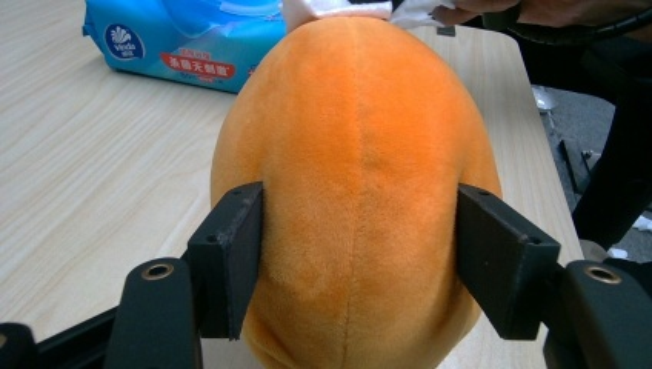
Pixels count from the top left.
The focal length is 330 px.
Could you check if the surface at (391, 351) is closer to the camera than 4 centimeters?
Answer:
No
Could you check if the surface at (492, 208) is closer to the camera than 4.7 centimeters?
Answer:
No
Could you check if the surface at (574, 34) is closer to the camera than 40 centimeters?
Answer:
Yes
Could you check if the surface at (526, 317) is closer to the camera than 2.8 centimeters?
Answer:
No
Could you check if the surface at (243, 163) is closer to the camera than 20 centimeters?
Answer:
Yes
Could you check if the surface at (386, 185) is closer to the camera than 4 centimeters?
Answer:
No
